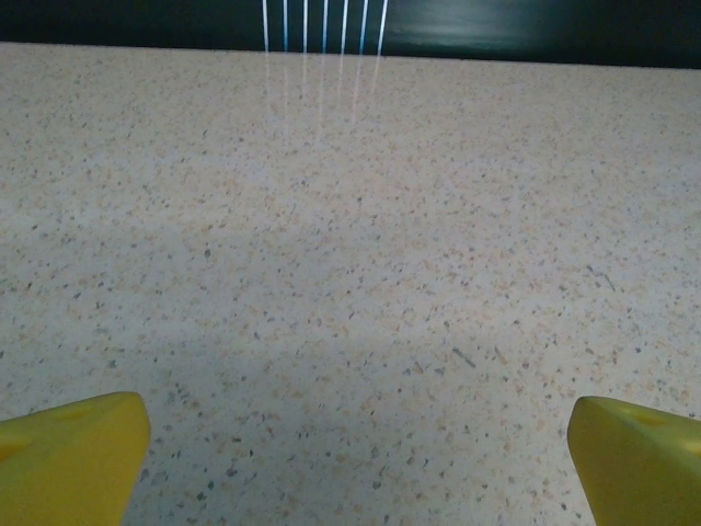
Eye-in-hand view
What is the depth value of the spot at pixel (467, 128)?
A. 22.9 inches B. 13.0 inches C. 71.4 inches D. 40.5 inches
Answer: B.
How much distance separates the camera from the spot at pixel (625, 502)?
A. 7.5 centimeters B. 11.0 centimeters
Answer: A.
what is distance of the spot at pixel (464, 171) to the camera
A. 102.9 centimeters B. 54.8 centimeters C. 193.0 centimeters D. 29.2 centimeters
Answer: D.
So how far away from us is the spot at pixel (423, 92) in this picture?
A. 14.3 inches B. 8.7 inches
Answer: A.
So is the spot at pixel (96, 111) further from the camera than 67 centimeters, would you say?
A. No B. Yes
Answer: A.
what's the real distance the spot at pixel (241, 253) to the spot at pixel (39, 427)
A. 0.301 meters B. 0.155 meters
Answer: B.
